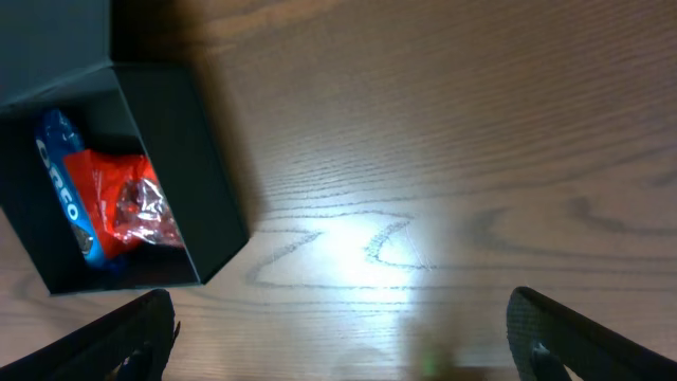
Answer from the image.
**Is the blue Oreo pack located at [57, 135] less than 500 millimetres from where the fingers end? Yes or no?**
Yes.

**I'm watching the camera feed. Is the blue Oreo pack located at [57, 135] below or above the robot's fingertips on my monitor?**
Above.

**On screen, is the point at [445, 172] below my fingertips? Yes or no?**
No.

